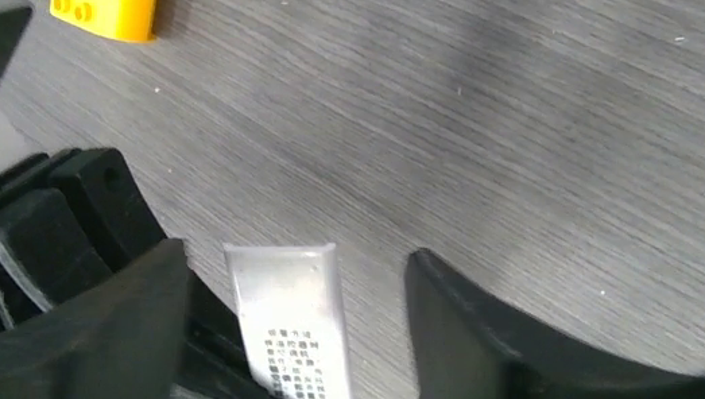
Q1. Which is closer to where the photo was taken from, the spot at pixel (655, 154) or the spot at pixel (15, 232)?
A1. spot at pixel (15, 232)

Q2. What's the z-distance of the spot at pixel (101, 221) from the camera, in centimetres?
A2. 15.2

Q3. Relative to the camera, is the spot at pixel (401, 74) farther off than the spot at pixel (627, 113)?
A3. Yes

